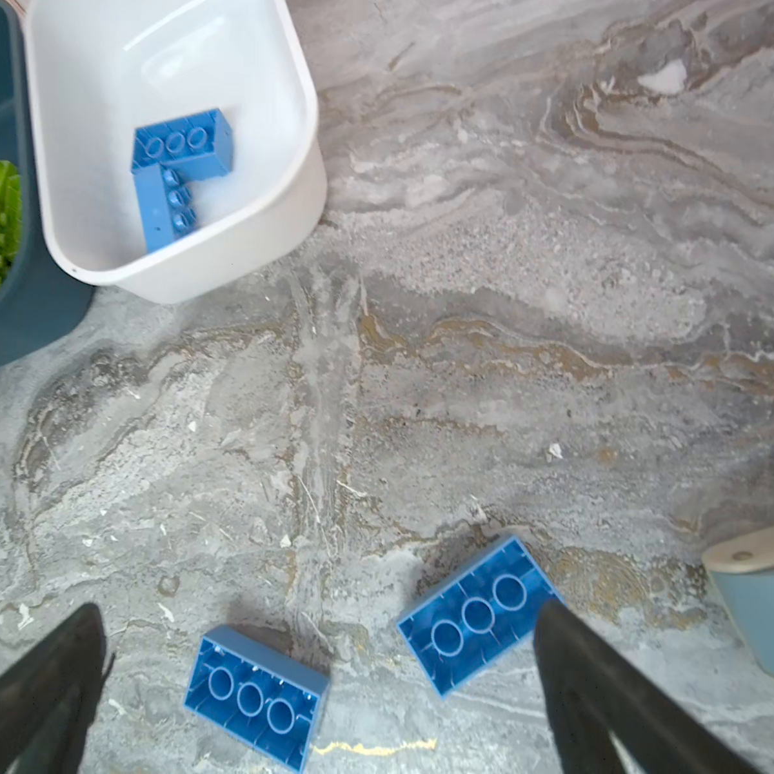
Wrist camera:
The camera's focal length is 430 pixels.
> Would it be correct to say the light blue lego near (186, 143) sits farther from the lens than the skewed blue lego near (474, 616)?
yes
> A list sorted from nearest to farthest from the camera puts the skewed blue lego near (474, 616) before the light blue lego near (186, 143). Is that order correct or wrong?
correct
> If my eyes are on the skewed blue lego near (474, 616) and I'm where the camera is, should I glance left or right to spot the light blue lego near (186, 143)?
left
> Going left to right through the image, is the light blue lego near (186, 143) the first of the light blue lego near (186, 143) and the skewed blue lego near (474, 616) you would count?
yes
> Which side should I shove the white tub near (130, 62) from, left or right, so it slides out of the frame across the more distant side edge?
left
